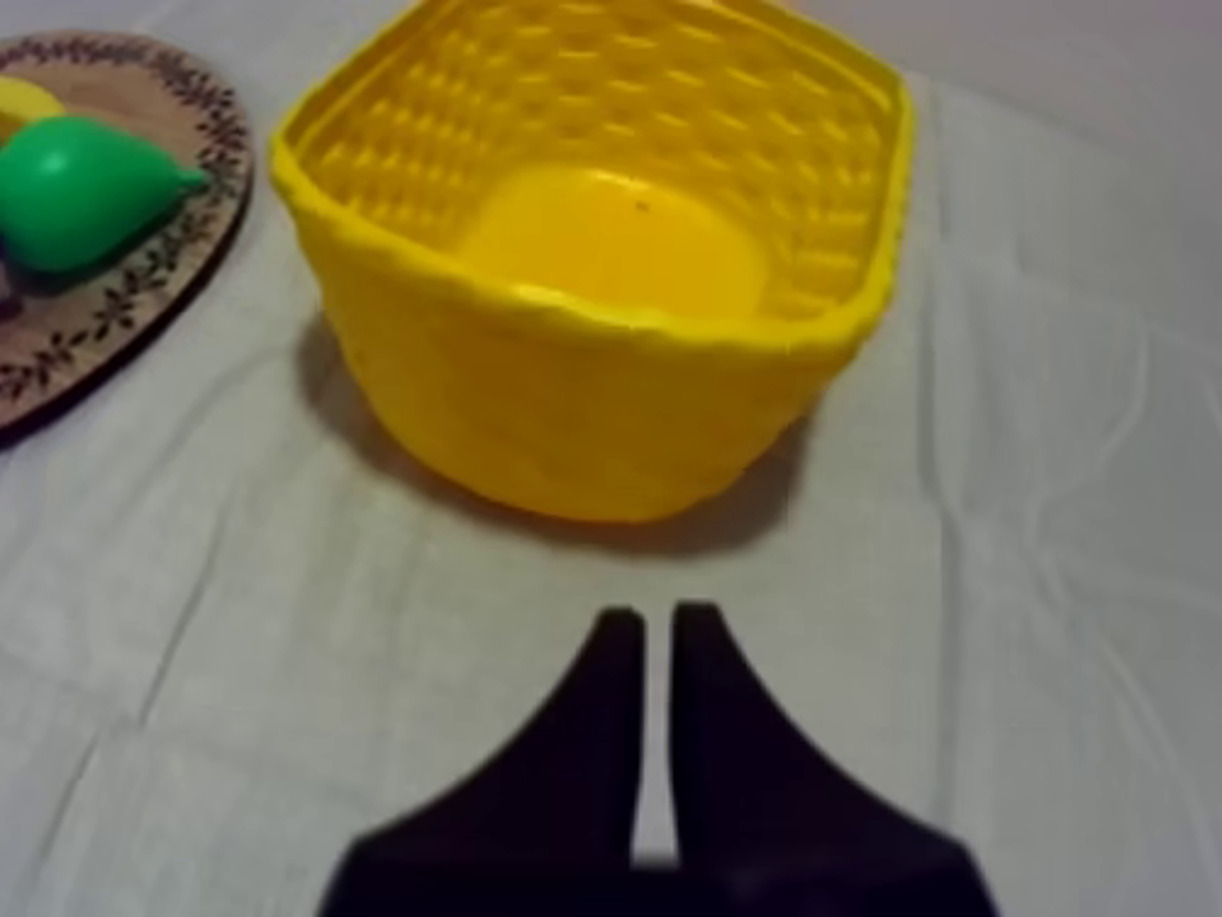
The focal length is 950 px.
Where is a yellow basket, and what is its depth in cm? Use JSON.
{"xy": [591, 176], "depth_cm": 41.0}
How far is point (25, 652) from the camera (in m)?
0.23
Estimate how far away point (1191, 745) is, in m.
0.31
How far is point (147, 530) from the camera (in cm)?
26.1
